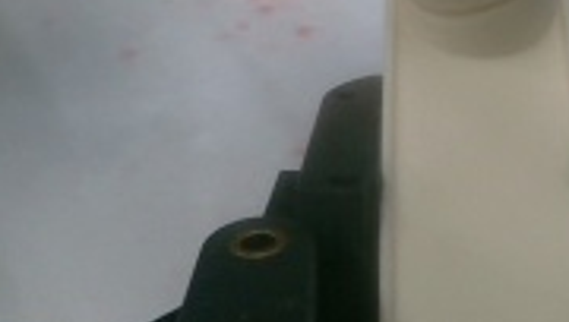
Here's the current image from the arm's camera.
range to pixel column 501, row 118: 0.090 m
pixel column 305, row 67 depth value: 0.211 m
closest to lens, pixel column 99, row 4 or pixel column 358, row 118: pixel column 358, row 118
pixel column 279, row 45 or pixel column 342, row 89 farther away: pixel column 279, row 45
